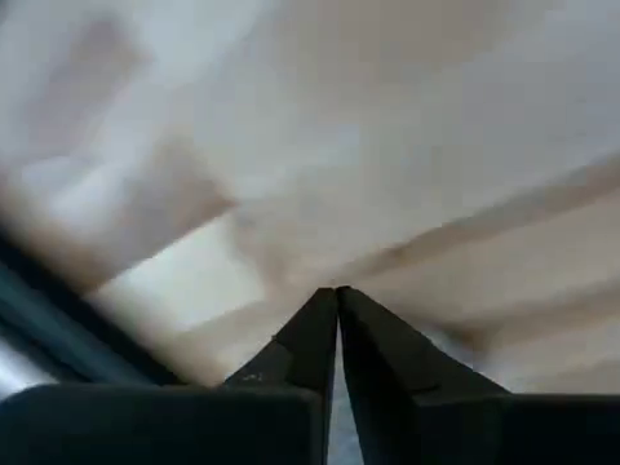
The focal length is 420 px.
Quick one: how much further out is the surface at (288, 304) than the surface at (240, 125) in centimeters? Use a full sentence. Along the viewing axis, the surface at (288, 304) lies beyond the surface at (240, 125) by 4.9 centimeters.
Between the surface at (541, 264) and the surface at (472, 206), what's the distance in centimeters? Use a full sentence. Taking depth into account, the surface at (541, 264) and the surface at (472, 206) are 3.3 centimeters apart.
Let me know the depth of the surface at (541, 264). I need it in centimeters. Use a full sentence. The estimated depth of the surface at (541, 264) from the camera is 13.7 centimeters.
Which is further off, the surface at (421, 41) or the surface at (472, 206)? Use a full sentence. Between the surface at (421, 41) and the surface at (472, 206), the object deeper in the scene is the surface at (472, 206).
